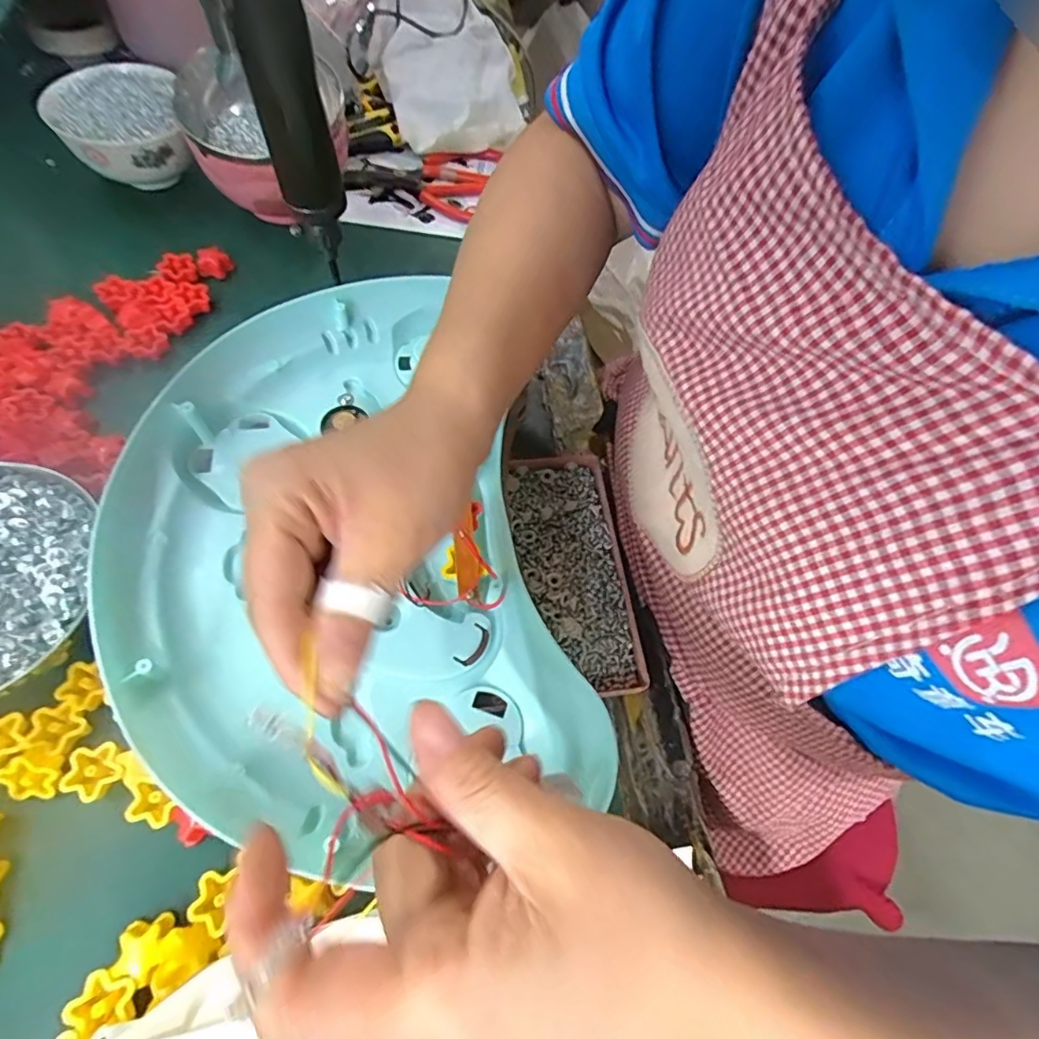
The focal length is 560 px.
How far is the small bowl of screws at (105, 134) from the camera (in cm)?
45.9
